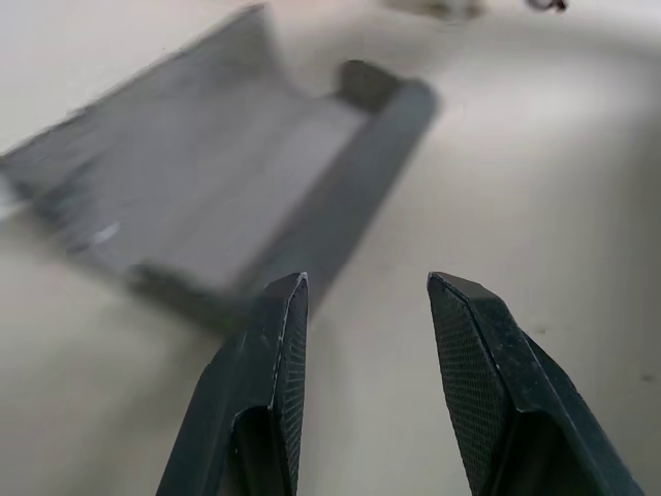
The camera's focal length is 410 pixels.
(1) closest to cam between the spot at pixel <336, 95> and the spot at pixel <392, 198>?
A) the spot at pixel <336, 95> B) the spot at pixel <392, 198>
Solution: B
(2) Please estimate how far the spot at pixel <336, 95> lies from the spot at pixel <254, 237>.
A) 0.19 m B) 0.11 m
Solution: B
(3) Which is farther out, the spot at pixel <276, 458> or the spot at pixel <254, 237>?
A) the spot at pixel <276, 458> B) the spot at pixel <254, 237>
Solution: B
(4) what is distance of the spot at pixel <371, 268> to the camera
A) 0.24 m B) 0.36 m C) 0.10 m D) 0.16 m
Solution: D
